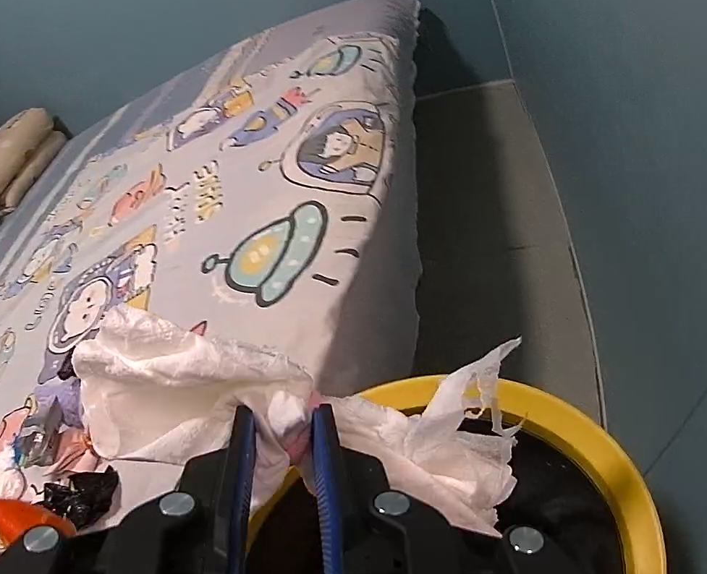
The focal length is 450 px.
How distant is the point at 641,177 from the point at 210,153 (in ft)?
2.406

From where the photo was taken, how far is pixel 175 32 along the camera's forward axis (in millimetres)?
1487

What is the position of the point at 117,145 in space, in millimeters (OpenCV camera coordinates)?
(-743, -469, 1236)

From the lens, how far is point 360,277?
0.483m

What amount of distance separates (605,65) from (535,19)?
0.412 meters

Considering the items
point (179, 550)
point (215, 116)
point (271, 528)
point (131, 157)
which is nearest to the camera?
point (179, 550)

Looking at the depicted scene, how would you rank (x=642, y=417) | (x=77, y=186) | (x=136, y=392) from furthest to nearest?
(x=77, y=186) → (x=642, y=417) → (x=136, y=392)

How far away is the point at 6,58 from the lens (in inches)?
59.83

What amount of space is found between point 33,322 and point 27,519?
77.6cm

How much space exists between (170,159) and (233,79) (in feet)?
1.306

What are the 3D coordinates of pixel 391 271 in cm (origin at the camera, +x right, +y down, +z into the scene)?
(4.7, -1.9, 55.4)

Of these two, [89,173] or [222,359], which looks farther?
[89,173]

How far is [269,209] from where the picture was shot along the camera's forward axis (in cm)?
59.2

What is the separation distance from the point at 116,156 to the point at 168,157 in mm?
399

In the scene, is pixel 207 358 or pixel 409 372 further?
pixel 409 372

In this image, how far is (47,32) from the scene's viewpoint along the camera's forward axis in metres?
1.438

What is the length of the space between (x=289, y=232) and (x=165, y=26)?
4.960 ft

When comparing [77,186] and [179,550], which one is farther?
[77,186]

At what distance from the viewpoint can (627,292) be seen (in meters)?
0.531

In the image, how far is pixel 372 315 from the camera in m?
0.484

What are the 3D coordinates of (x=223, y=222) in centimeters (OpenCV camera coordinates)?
(-18.5, -9.5, 61.8)

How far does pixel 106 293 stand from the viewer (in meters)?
0.644

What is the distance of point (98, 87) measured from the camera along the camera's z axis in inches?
66.71
